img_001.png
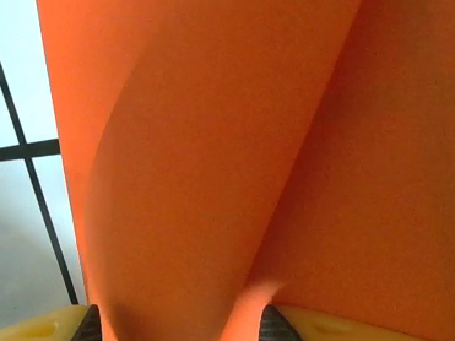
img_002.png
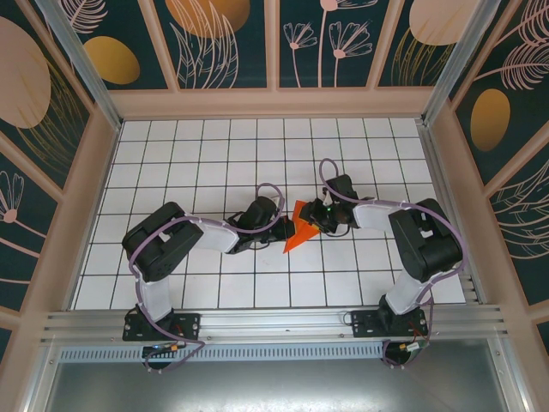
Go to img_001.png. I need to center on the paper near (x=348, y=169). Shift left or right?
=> From what I can see, right.
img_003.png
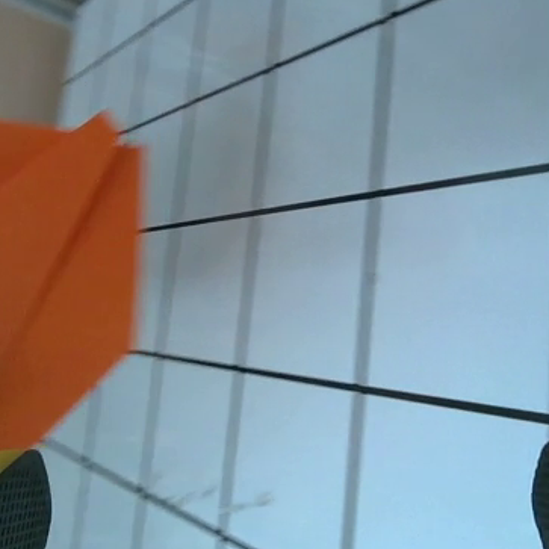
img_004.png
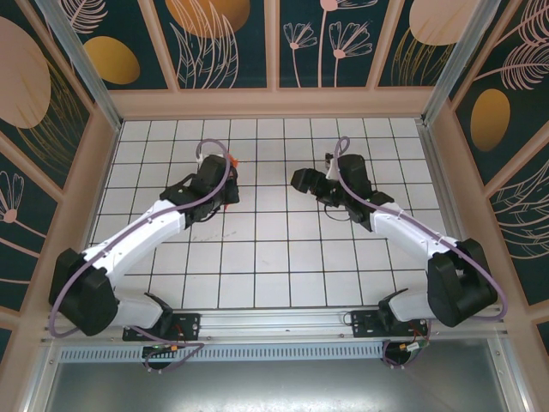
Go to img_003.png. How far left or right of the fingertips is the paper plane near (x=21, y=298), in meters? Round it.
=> For the paper plane near (x=21, y=298): 0.11 meters to the left.
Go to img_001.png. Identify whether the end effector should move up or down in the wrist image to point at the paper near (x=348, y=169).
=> Move the hand up.
